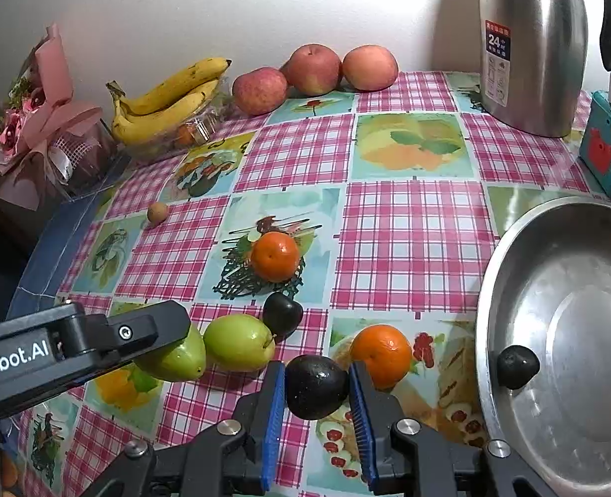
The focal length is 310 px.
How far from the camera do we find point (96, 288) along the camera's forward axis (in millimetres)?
317

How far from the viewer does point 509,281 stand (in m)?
0.164

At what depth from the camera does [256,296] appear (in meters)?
0.237

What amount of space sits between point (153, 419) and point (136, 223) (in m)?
0.256

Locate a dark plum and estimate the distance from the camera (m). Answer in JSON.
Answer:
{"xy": [315, 386], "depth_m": 0.105}

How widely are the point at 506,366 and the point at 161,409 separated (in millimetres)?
251

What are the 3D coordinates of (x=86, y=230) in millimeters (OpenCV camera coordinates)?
(-365, -44, 416)

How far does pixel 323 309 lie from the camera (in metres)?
0.214

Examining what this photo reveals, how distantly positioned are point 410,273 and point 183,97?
1.421 feet

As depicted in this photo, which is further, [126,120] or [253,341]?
[126,120]

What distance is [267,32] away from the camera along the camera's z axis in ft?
1.253

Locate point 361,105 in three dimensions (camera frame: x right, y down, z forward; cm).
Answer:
(6.8, -18.3, 35.4)

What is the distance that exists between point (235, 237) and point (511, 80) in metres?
0.331

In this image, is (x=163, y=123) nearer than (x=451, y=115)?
No

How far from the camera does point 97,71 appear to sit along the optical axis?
1.448 feet

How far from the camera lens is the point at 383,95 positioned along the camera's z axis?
36.4 centimetres

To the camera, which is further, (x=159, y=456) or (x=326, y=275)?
(x=326, y=275)

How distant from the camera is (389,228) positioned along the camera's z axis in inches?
9.27
